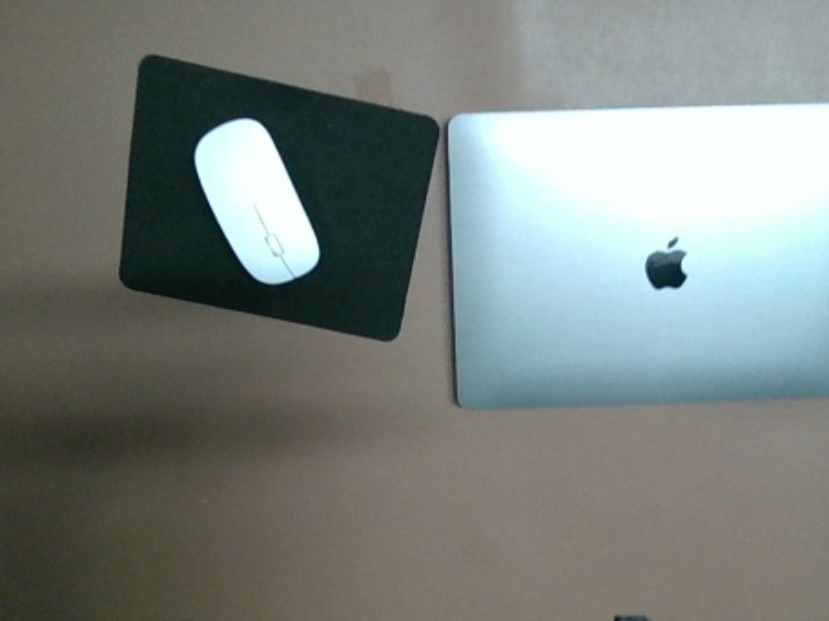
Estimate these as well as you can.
Which half of the frame is the worse place to drop a tool that must not touch the mouse, left or right?
left

Suppose a half-photo thumbnail must exclude the closed laptop. Which half, right or left, should it show?
left

Horizontally speaking, is the mouse between the closed laptop and the right edge of the image?
no

